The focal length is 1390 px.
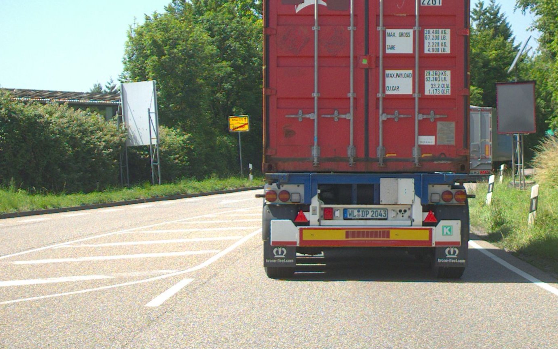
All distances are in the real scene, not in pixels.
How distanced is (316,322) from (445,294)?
9.54 ft

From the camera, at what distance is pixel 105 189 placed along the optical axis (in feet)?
153

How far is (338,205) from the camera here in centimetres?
1621

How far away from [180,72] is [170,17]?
288 cm

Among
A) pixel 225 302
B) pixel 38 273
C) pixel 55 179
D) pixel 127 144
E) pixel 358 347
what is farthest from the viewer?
pixel 127 144

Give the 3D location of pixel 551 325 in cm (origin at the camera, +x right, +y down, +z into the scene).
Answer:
(246, 136, 1253)

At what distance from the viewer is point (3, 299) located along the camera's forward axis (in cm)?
1448

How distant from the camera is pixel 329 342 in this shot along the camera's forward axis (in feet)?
37.0

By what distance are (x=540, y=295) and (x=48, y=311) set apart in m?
5.38

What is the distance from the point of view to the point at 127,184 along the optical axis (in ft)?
160

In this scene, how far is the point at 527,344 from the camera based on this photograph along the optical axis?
1122 centimetres

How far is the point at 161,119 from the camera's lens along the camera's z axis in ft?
168

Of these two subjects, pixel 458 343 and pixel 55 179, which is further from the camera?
pixel 55 179

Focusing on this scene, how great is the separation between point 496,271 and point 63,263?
5.88 m

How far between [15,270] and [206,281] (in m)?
2.94

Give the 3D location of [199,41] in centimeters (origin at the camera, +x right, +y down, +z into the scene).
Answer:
(-359, -596, 6280)

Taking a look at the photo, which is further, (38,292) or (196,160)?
(196,160)

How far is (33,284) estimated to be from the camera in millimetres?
16170

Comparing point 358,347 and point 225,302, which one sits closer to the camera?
point 358,347

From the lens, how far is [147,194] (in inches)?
1743

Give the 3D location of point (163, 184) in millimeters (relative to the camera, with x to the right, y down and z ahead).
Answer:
(-4555, 390, 54907)

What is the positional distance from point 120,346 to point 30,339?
2.88ft

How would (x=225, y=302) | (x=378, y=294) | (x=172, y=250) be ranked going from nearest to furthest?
(x=225, y=302) → (x=378, y=294) → (x=172, y=250)
